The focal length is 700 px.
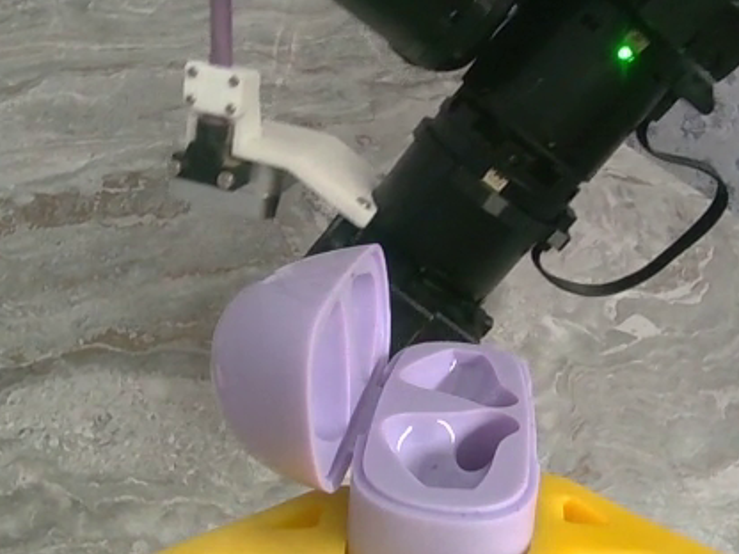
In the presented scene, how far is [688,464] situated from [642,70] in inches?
10.53

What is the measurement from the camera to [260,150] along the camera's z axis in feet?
0.78

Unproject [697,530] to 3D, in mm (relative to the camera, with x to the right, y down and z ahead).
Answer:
(172, 133, 355)

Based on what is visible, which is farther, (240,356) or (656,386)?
(656,386)

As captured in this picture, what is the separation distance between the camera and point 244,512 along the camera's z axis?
0.977 feet

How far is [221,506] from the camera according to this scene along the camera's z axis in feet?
0.97

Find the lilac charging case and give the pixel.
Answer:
(441,451)

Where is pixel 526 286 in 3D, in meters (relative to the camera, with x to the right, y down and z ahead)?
(0.103, 0.006, 0.452)

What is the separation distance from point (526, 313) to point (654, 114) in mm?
222

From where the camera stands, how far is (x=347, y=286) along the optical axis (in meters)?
0.09

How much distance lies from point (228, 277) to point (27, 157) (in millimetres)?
136

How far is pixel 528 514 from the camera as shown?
0.225ft

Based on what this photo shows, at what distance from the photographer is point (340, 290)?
3.22 inches

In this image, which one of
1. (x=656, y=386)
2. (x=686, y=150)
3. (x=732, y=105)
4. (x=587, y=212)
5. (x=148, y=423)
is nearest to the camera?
(x=148, y=423)

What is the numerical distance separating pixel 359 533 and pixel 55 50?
494mm

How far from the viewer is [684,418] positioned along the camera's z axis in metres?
0.41

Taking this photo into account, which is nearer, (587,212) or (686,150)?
(587,212)

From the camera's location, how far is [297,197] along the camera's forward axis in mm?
447
